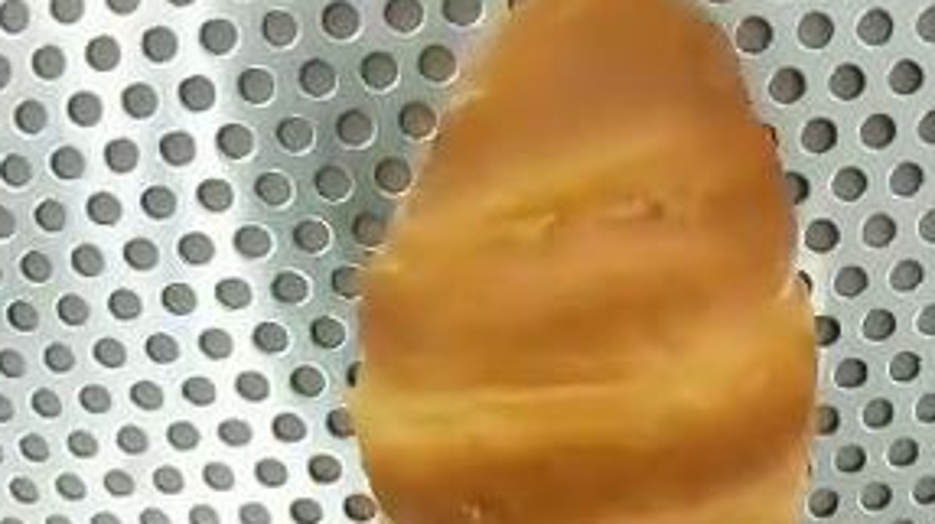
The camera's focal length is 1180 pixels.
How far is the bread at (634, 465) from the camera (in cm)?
12.2
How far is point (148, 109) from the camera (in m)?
0.15
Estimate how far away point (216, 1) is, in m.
0.14
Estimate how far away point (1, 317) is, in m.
0.15
